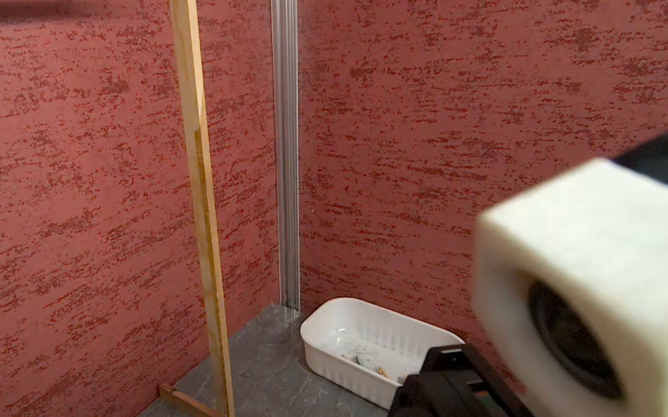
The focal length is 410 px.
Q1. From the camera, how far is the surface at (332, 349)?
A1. 76.4 cm.

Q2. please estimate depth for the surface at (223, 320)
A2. 49.5 cm.

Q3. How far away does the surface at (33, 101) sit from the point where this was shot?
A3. 38.4 cm.

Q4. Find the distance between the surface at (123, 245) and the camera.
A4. 51.5 cm.

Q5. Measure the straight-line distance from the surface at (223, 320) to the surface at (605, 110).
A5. 52.7 cm.

